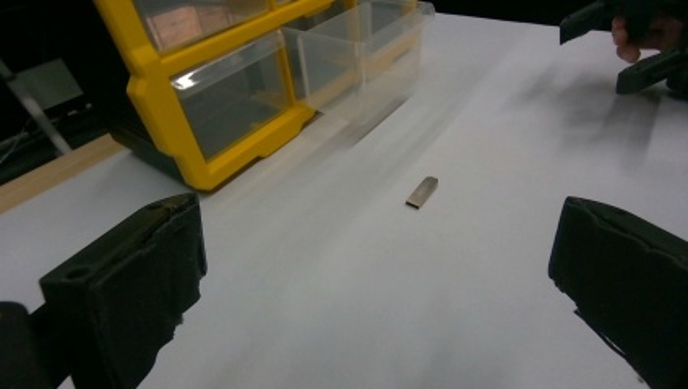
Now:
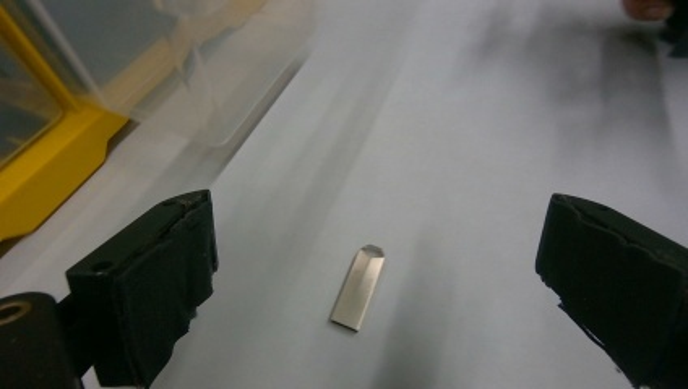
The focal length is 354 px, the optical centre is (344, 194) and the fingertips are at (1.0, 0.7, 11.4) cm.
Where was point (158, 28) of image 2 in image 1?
[351, 64]
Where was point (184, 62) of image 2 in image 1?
[358, 80]
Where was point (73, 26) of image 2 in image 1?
[313, 65]
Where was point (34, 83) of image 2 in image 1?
[282, 92]
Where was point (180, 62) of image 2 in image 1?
[357, 81]
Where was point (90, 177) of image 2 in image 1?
[291, 139]
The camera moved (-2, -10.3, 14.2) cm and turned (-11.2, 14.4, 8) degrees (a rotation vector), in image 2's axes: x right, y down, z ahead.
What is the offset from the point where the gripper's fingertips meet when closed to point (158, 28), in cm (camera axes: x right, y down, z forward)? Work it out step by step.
Same point in image 1: (351, 64)
Lens distortion: small
Without the rotation = (351, 64) rotated by (11.2, -14.4, -8) degrees = (230, -21)
Disparity in x = 230 - 158 = 72 px
Pixels from centre = 230 - 344 = -114 px
Depth = (focal length × move right - pixels from centre × move ahead) / disparity = (354 × (-2) - (-114) × 14.2) / 72 = (-708 - (-1618.8)) / 72 = 910.8 / 72 = 12.6 cm
Right of the camera ≈ -6.7 cm
Down from the camera ≈ -6.1 cm
Offset = (right, down, depth) - fingertips = (-6.7, -6.1, 12.6) - (1.0, 0.7, 11.4) = (-7.7, -6.8, 1.2) cm
Between the fingers? no
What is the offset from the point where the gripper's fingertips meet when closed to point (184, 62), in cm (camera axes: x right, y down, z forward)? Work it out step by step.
Same point in image 1: (358, 80)
Lens distortion: small
Without the rotation = (358, 80) rotated by (11.2, -14.4, -8) degrees = (242, -2)
Disparity in y = -2 - 62 = -64 px
Pixels from centre = -2 - 194 = -196 px
Depth = (focal length × move down - pixels from centre × move ahead) / disparity = (354 × (-10.3) - (-196) × 14.2) / (-64) = (-3646.2 - (-2783.2)) / (-64) = -863 / (-64) = 13.5 cm
Right of the camera = (x - centre x) × depth / focal length = (184 - 344) × 13.5 / 354 = -6.1 cm
Down from the camera = (y - centre y) × depth / focal length = (62 - 194) × 13.5 / 354 = -5.0 cm
Offset = (right, down, depth) - fingertips = (-6.1, -5.0, 13.5) - (1.0, 0.7, 11.4) = (-7.1, -5.7, 2.1) cm
Between the fingers? no
